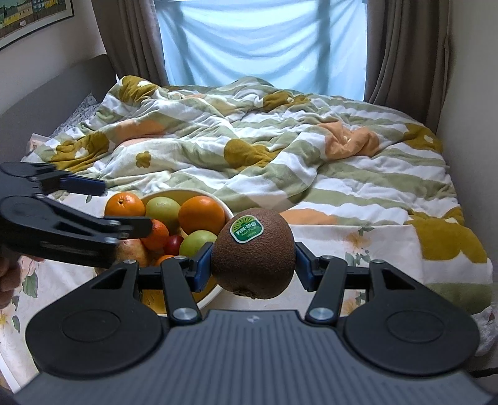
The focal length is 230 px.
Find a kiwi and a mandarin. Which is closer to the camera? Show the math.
Kiwi: at (256, 267), depth ≈ 10.7 cm
Mandarin: at (199, 212), depth ≈ 26.0 cm
Comparison: 10.7 < 26.0
Closer: kiwi
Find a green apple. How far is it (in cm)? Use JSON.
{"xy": [161, 208], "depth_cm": 27.7}
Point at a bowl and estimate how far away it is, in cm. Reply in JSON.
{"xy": [156, 298], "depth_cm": 22.4}
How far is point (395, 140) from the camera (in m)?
0.725
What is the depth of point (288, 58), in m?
1.194
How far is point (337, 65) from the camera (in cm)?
113.8
